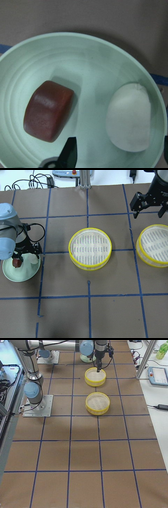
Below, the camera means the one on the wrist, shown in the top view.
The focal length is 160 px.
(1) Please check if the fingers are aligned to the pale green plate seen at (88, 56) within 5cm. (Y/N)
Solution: N.
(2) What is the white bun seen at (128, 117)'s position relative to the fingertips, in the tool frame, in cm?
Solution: Relative to the jaws and in their own frame, the white bun seen at (128, 117) is 0.8cm right, 2.7cm up and 0.3cm back.
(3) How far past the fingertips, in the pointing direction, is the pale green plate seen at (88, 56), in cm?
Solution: Depth-wise, along the approach, the pale green plate seen at (88, 56) lies in front of the fingers by 1.8cm.
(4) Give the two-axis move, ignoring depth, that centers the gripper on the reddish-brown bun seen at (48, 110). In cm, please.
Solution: To aim the arm at the reddish-brown bun seen at (48, 110), jog it 6.8cm left and 3.4cm up.
